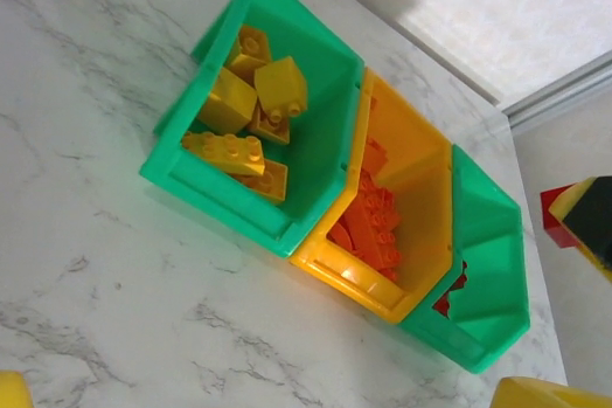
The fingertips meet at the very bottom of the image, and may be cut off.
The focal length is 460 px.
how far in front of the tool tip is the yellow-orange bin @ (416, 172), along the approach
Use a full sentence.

The fingertips would draw level with the yellow-orange bin @ (416, 172) after a forward move of 359 millimeters.

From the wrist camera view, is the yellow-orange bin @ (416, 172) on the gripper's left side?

No

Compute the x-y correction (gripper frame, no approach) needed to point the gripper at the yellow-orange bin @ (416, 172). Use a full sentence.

The in-plane displacement from the gripper axis to the yellow-orange bin @ (416, 172) amounts to 149 millimeters right and 75 millimeters down.

